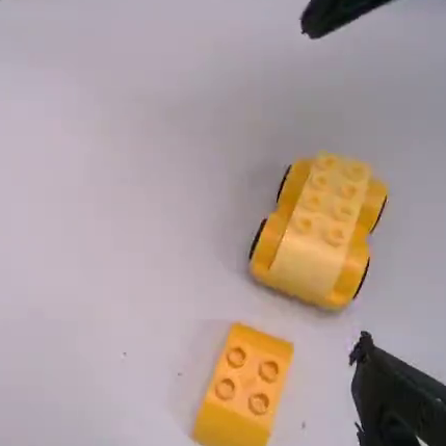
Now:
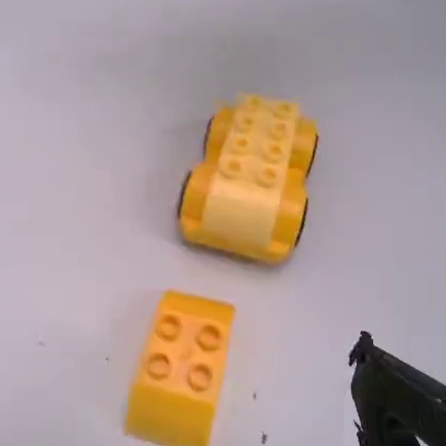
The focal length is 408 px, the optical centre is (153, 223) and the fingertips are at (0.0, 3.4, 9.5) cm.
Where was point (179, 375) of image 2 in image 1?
[241, 399]
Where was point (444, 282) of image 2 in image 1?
out of view
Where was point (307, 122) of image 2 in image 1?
[378, 184]
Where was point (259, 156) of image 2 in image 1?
[329, 215]
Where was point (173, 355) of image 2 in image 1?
[238, 381]
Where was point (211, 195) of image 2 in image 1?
[282, 247]
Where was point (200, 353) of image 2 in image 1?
[260, 383]
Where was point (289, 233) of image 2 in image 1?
[349, 286]
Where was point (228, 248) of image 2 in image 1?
[293, 293]
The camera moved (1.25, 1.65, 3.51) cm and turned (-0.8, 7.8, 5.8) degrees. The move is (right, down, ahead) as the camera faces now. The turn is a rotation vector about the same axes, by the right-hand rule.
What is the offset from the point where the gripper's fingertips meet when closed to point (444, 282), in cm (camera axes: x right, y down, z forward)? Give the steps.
In image 1: out of view, so can't triangulate
Depth: about 19.3 cm
Right of the camera: about 14.0 cm
Down from the camera: about 2.8 cm
Offset = (right, down, depth) - fingertips = (14.0, 2.8, 19.3) - (0.0, 3.4, 9.5) = (14.0, -0.6, 9.8) cm
Would closing now pinch that exact spot? no
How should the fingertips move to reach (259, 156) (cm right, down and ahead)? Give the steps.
In image 1: (329, 215)
Lens distortion: small
Without the rotation = (329, 215) rotated by (0.8, -7.8, -5.8) degrees = (265, 196)
Shift in y = 196 - 156 = 40 px
Pixels from centre = 196 - 223 = -27 px
Depth = (focal length * move down - pixels from centre * move ahead) / shift = (408 * 1.65 - (-27) * 3.51) / 40 = (673.2 - (-94.77)) / 40 = 767.97 / 40 = 19.2 cm
Right of the camera = (x - centre x) * depth / focal length = (259 - 153) * 19.2 / 408 = 5.0 cm
Down from the camera = (y - centre y) * depth / focal length = (156 - 223) * 19.2 / 408 = -3.2 cm
Offset = (right, down, depth) - fingertips = (5.0, -3.2, 19.2) - (0.0, 3.4, 9.5) = (5.0, -6.6, 9.7) cm
Would closing now pinch that exact spot? no
